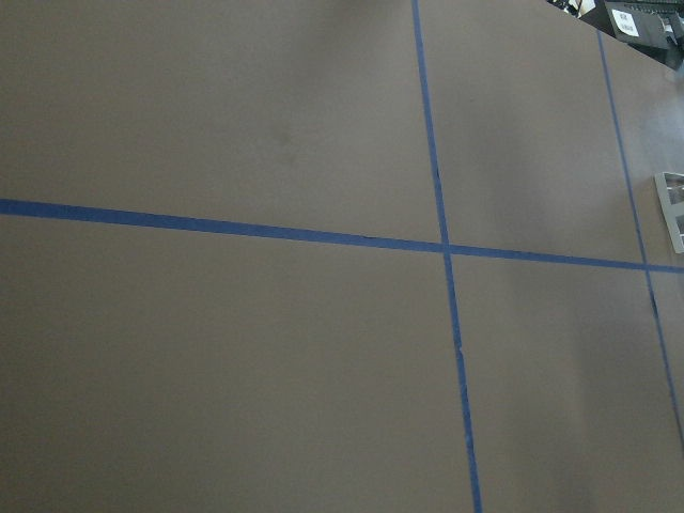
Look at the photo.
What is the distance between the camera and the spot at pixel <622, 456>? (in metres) Approx. 0.590 m.
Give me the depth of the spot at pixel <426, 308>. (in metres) Approx. 0.479 m.
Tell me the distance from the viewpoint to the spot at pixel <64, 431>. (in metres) Approx. 0.302 m.
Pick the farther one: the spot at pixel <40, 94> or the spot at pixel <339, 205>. The spot at pixel <339, 205>.
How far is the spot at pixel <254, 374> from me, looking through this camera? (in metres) Approx. 0.374 m.
